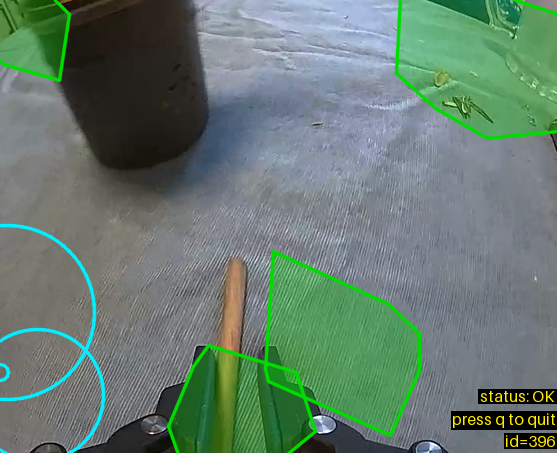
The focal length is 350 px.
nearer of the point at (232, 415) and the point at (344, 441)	The point at (344, 441).
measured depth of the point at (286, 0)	30.7 centimeters.
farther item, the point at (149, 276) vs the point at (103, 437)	The point at (149, 276).
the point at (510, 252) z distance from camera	15.5 centimeters.
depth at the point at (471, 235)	15.9 centimeters.
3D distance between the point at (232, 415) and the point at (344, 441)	5.6 centimeters.
